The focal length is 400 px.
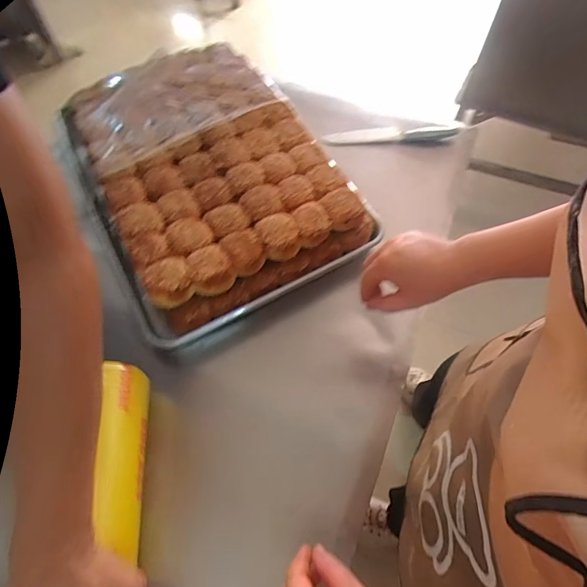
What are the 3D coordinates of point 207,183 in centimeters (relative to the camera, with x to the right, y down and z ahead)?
(-13.7, -17.5, 63.7)

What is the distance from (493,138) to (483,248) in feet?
3.816

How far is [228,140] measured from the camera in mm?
673

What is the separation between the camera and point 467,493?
0.416 meters

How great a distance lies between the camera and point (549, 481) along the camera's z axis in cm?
21.2

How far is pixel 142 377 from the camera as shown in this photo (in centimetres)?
52.3

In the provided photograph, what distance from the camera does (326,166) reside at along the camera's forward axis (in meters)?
0.639

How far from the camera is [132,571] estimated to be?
0.375 meters

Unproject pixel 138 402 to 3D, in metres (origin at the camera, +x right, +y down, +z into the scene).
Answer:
(-0.194, 0.136, 0.501)

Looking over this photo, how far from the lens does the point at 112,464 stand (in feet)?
1.499

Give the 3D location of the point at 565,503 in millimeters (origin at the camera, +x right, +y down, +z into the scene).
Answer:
(132, 101, 194)

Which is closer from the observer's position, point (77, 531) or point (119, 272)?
point (77, 531)

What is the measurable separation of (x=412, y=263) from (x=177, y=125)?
0.509 metres

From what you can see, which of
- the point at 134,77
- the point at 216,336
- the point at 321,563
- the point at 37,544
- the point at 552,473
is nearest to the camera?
the point at 552,473

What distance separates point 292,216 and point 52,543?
45.3 centimetres

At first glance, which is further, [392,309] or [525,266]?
[392,309]

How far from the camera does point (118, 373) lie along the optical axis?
1.622 feet

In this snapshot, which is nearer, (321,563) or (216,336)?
(321,563)

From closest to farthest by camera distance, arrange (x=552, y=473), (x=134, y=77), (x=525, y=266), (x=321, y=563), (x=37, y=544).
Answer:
(x=552, y=473)
(x=37, y=544)
(x=321, y=563)
(x=525, y=266)
(x=134, y=77)

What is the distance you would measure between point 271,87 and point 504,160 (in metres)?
1.175

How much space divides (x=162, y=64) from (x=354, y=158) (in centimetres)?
41.3

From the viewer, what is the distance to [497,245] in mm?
421

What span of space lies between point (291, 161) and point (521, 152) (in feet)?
4.257
